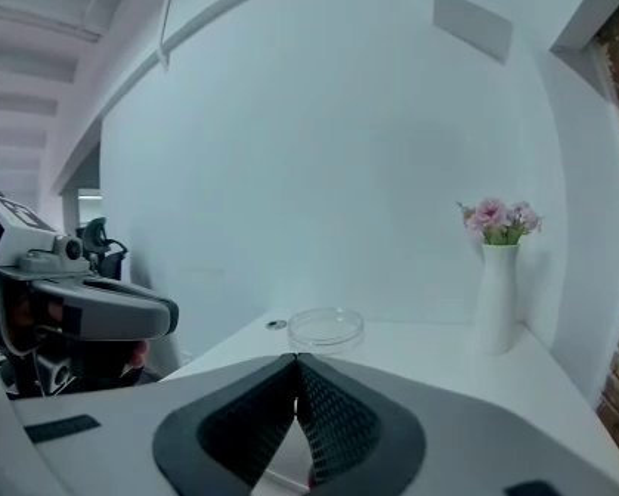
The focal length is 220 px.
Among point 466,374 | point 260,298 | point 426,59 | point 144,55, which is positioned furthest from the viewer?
point 144,55

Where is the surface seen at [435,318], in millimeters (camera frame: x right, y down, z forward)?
(351, 197, 569)

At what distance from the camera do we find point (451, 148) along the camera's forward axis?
493 millimetres

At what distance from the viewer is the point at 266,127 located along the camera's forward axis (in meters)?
0.685

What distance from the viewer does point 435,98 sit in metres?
0.484

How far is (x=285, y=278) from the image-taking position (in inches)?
29.05

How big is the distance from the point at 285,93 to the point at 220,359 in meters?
0.817

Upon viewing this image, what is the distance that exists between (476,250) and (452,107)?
37.9 centimetres

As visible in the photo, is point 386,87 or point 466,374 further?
point 386,87

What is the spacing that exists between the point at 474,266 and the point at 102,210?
2.260 meters

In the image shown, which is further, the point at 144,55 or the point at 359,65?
the point at 144,55

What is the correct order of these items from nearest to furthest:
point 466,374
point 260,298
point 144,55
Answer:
point 466,374 < point 260,298 < point 144,55

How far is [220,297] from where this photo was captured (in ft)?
2.877

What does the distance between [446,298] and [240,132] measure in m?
0.859

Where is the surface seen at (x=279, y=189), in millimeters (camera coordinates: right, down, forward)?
(-95, -188, 699)

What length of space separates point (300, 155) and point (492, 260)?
1.884 ft

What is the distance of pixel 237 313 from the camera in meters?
0.852

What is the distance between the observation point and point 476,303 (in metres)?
0.516

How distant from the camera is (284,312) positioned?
0.755m

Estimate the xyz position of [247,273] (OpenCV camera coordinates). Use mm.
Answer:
(-228, 97, 799)

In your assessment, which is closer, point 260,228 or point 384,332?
point 384,332

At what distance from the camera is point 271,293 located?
0.770 meters

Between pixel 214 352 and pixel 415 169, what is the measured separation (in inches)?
28.30
